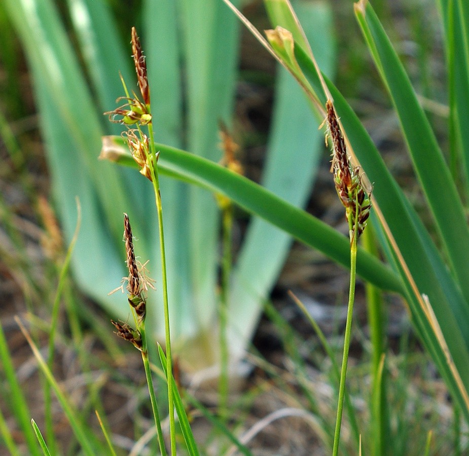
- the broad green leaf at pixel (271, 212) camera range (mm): 164
